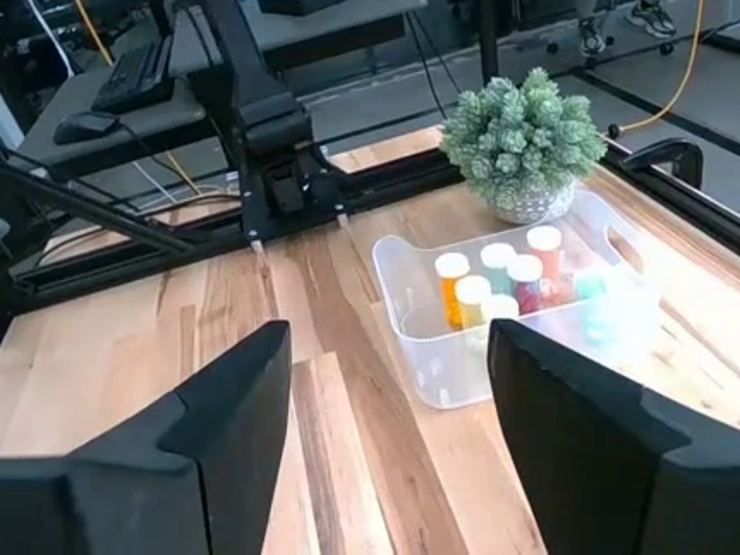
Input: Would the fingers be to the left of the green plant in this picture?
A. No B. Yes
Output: B
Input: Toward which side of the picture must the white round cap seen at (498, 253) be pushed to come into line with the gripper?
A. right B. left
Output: B
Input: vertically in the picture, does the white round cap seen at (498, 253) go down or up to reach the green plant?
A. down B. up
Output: B
